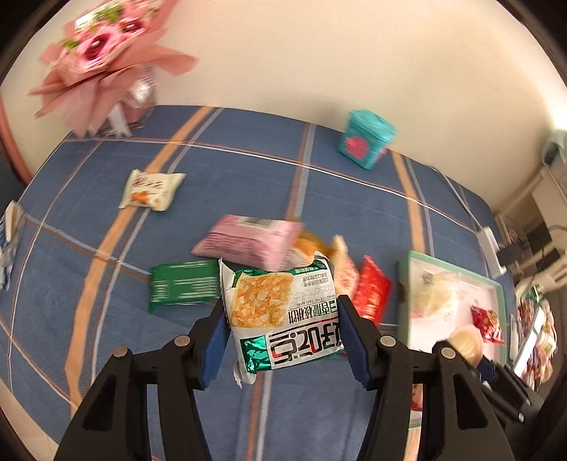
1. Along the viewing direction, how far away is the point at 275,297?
10.1 centimetres
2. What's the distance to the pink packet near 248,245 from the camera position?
19.7 centimetres
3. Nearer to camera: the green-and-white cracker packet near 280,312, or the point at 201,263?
the green-and-white cracker packet near 280,312
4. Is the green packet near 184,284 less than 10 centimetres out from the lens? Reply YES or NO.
NO
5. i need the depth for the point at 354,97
34.9 centimetres
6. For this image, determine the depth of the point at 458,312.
25.6 centimetres
